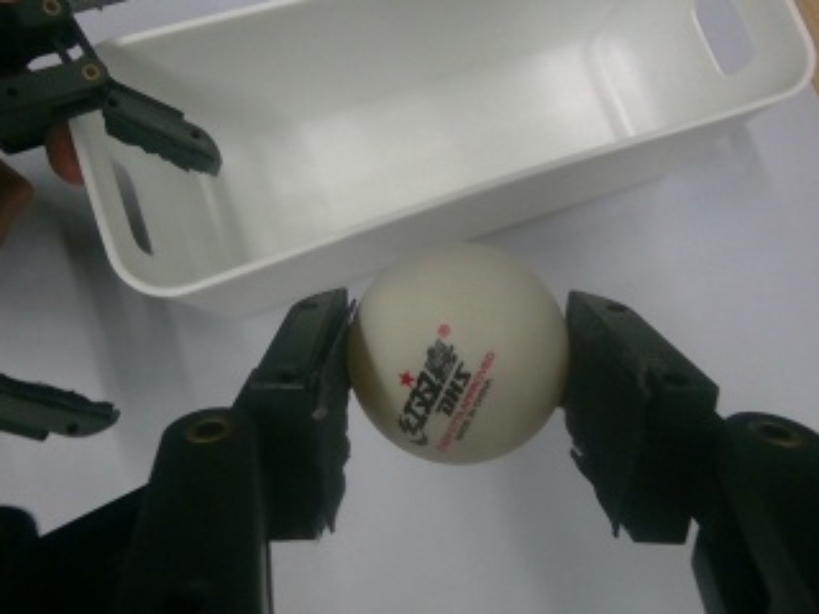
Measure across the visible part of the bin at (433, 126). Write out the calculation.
Real span ≈ 27.6 cm
Edge pixels: (88, 195), (804, 30)
Span in the image = sqrt((804 - 88)^2 + (195 - 30)^2) = 735 px
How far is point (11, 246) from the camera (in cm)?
28.1
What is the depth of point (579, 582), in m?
0.270
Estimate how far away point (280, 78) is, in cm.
25.1
